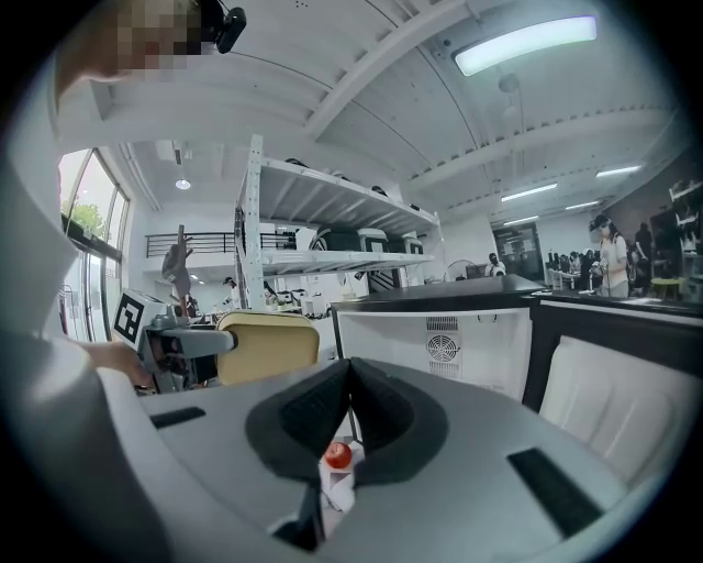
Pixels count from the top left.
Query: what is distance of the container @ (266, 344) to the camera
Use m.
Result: Around 0.215m.
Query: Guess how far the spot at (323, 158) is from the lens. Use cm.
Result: It's 157.9cm away.
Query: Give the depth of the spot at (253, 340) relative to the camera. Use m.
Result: Depth: 0.204m.
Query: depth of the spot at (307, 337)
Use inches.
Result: Roughly 10.0in.
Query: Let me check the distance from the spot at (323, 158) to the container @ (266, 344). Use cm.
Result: They're about 197.4cm apart.
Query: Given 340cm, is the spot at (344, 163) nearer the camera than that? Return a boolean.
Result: true
